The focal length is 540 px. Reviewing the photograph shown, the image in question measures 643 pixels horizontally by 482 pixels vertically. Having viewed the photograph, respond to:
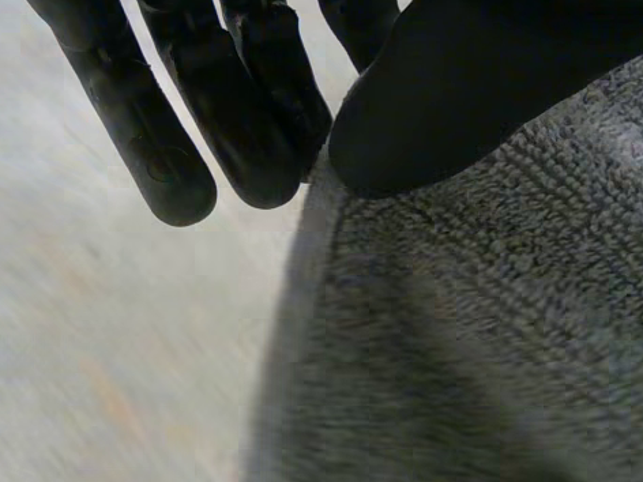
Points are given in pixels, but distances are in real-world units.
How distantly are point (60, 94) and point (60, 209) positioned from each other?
14.5cm

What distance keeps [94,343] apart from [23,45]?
381mm

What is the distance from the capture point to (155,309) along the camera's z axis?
56.4 centimetres

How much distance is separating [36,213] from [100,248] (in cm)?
8.6

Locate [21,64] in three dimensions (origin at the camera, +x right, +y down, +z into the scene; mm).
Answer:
(-364, -214, 638)

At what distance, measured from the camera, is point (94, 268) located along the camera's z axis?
574mm

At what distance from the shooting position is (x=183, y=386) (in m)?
0.538

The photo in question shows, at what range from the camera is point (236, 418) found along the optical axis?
524mm

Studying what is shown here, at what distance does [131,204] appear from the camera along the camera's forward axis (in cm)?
59.2

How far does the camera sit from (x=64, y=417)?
536mm

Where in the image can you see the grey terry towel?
(544, 361)

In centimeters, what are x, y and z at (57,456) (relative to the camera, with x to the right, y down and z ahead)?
(-25.5, 20.9, 52.7)

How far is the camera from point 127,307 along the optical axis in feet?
1.850

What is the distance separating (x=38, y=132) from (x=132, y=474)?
15.38 inches

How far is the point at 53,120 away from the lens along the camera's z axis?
0.620 m
